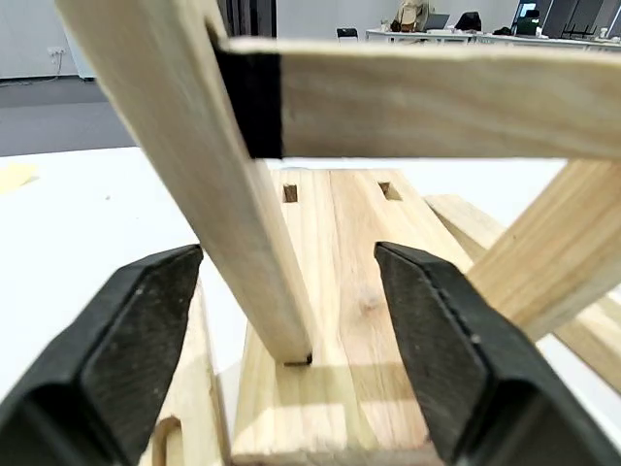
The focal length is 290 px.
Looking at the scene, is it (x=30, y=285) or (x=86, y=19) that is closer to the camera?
(x=86, y=19)

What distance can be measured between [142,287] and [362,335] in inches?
4.24

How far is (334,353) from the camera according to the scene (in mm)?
139

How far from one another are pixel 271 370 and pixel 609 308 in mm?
213

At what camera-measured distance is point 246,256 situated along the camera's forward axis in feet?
0.253

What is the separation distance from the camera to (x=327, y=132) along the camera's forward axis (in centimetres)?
6.2

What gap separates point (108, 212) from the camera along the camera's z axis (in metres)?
0.273

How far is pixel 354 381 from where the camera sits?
0.128 m

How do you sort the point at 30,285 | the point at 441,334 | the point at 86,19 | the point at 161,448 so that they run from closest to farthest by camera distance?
the point at 86,19 < the point at 441,334 < the point at 161,448 < the point at 30,285

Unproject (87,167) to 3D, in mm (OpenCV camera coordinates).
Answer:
(-256, -87, 352)

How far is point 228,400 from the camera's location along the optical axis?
0.142 metres

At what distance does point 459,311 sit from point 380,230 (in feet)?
0.537

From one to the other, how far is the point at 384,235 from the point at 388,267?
0.395 feet

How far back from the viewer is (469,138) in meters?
0.062

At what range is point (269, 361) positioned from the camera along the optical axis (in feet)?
0.445

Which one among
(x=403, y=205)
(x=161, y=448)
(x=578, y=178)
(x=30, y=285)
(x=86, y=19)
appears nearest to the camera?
(x=86, y=19)

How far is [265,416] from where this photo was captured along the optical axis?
0.118 m

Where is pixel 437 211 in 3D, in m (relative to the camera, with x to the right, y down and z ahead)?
(0.124, -0.027, 0.270)

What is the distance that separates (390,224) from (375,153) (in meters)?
0.172

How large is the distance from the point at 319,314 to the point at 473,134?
0.115 metres

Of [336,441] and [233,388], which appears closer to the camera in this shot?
[336,441]

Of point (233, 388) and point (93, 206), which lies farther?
point (93, 206)

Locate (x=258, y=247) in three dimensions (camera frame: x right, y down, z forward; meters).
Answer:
(-0.011, 0.002, 0.075)
